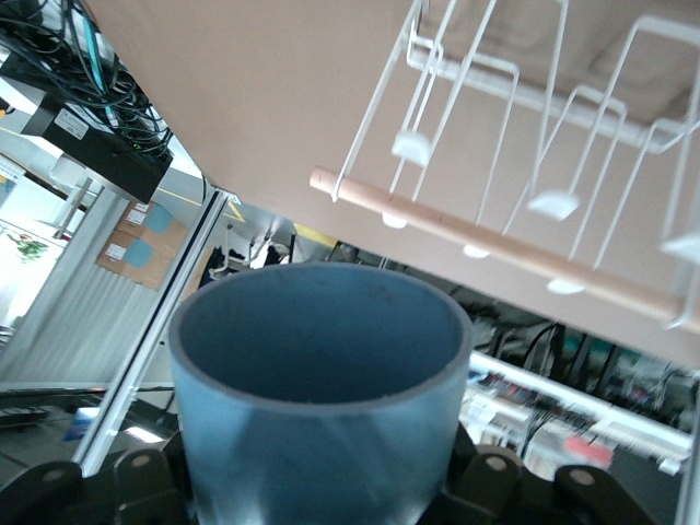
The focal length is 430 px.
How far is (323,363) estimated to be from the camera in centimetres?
15.3

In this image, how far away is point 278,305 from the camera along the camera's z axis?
14.4 centimetres

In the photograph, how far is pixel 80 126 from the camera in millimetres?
745

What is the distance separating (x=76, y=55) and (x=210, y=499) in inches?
28.10

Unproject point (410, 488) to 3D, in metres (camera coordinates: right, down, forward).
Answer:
(0.013, 0.049, 0.094)

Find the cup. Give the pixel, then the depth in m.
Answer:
[317,411], 0.079 m

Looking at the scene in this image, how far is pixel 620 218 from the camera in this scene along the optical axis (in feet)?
1.601

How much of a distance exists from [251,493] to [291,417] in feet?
0.078

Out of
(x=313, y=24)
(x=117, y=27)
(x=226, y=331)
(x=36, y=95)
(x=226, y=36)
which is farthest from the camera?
(x=36, y=95)

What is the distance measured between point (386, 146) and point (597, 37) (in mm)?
274

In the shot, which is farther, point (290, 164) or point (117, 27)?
point (290, 164)

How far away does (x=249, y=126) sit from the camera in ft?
2.052

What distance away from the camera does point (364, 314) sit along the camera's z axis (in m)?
0.145

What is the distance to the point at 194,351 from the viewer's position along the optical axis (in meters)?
0.116

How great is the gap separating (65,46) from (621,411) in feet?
7.698

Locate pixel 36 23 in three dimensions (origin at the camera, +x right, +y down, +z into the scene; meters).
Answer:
(-0.413, -0.318, 0.550)

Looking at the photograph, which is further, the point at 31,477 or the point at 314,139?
the point at 314,139

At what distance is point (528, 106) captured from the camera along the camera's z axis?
380 millimetres
